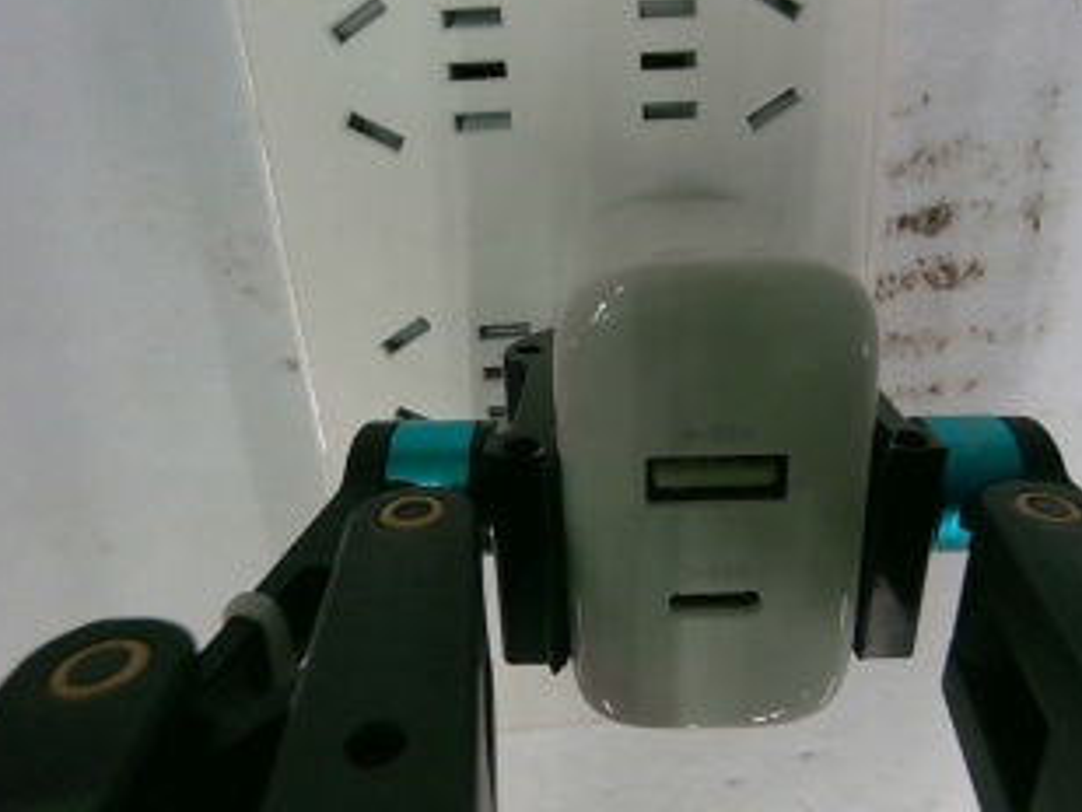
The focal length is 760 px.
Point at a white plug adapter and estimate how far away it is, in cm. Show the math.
Location: (716, 362)
Edges: (562, 465), (866, 465)
Size in the image = 866 − 562 = 304 px
True size ≈ 3.1 cm
Distance from the camera = focal length × true size ÷ size in the image = 760 × 3.1 ÷ 304 = 7.8 cm
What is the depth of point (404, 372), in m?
0.11
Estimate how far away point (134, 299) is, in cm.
13.5
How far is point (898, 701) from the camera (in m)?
0.18
